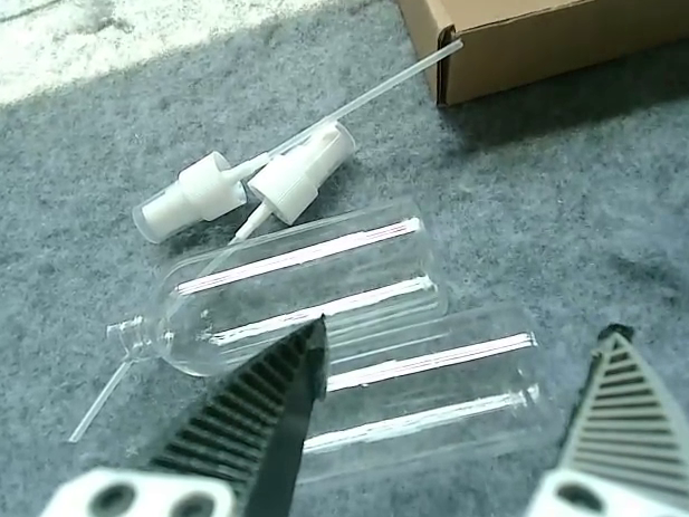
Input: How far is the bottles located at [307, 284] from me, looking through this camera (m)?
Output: 0.19 metres
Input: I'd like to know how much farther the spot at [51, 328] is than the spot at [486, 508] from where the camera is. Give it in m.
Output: 0.04 metres
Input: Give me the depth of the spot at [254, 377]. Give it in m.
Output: 0.11 metres
